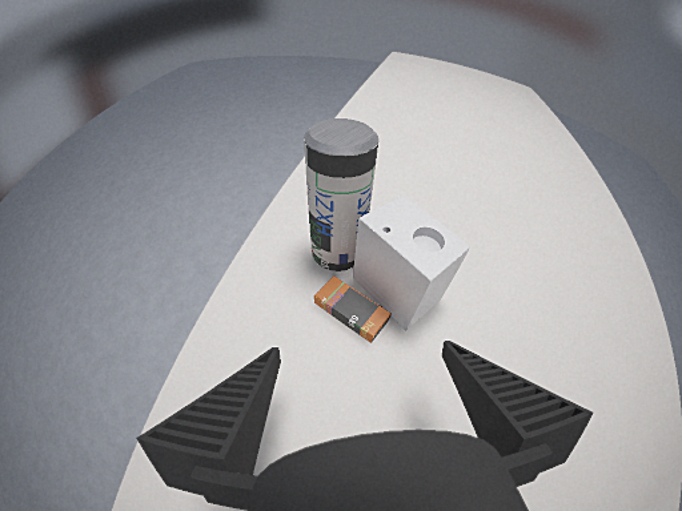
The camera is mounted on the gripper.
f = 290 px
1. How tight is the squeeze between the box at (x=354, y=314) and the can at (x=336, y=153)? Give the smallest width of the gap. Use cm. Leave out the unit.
1.2
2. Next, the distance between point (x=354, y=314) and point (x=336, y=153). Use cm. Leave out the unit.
12.8
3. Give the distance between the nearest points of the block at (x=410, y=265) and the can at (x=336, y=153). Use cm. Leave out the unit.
0.6
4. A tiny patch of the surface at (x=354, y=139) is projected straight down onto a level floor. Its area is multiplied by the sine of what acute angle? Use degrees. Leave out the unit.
88
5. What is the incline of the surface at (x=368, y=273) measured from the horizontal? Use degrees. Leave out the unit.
90
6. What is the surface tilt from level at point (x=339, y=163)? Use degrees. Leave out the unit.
90
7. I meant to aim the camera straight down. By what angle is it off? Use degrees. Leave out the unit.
39
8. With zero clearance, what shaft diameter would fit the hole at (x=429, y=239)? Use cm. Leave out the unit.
2.4
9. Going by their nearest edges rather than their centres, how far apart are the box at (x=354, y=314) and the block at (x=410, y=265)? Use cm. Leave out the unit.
0.5
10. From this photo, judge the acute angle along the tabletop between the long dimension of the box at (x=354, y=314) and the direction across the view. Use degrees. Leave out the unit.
38
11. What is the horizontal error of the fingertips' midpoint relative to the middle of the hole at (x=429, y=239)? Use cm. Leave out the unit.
9.5
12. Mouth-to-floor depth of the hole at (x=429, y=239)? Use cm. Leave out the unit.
1.0
